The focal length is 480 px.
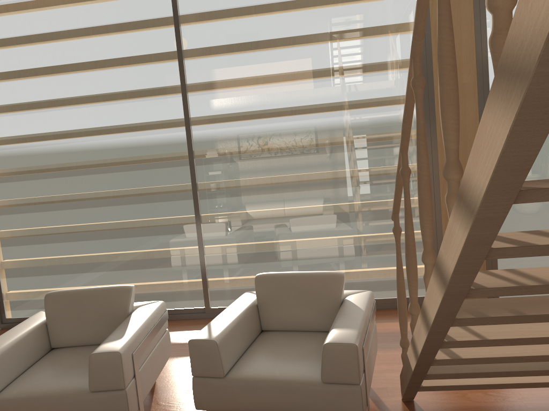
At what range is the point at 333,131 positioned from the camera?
426cm

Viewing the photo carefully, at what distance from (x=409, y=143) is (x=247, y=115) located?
1.47 metres

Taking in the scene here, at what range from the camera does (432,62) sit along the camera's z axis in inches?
161

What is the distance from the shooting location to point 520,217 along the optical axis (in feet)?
13.7

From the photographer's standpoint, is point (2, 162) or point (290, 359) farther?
point (2, 162)

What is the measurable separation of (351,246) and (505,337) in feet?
8.10

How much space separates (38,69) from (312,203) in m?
2.90

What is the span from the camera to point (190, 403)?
2972mm

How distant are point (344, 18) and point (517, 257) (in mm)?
3401

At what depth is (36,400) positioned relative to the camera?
243cm

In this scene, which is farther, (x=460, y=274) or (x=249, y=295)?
(x=249, y=295)

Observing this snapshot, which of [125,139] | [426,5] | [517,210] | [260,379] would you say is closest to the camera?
[426,5]

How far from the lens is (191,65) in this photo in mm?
4337

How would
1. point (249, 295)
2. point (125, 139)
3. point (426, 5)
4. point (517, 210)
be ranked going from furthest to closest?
point (125, 139)
point (517, 210)
point (249, 295)
point (426, 5)

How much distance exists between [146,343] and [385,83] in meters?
2.90

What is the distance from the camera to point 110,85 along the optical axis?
14.7ft

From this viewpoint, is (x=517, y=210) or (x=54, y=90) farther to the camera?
(x=54, y=90)

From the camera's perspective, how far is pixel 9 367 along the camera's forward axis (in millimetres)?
2602

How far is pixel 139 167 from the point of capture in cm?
452

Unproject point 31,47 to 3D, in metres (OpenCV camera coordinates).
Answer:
(-2.31, -1.50, 4.51)

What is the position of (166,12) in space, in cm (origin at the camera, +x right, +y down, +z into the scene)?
(-99, -177, 434)

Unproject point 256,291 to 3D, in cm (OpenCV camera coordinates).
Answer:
(-11, 55, 303)

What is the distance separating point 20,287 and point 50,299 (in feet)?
6.79
